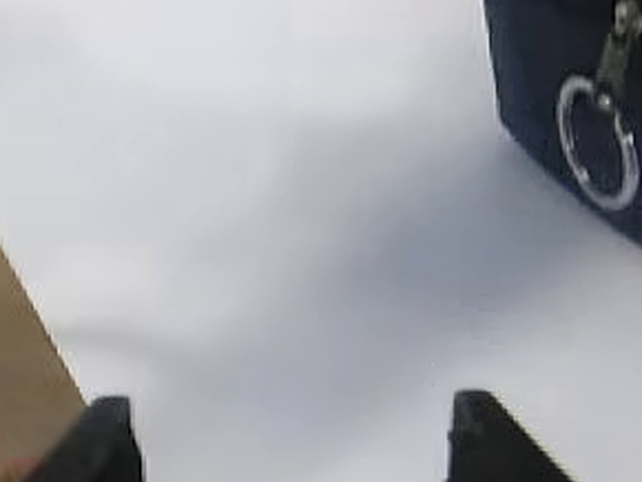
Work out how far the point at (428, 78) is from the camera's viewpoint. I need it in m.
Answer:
around 0.341 m
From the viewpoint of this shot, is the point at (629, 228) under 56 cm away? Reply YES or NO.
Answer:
YES
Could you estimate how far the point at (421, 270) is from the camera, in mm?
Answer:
around 306 mm
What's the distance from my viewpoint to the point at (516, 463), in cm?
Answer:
around 9.9 cm
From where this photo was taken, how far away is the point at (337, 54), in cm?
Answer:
around 35.4 cm
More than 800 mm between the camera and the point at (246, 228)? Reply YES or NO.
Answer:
NO
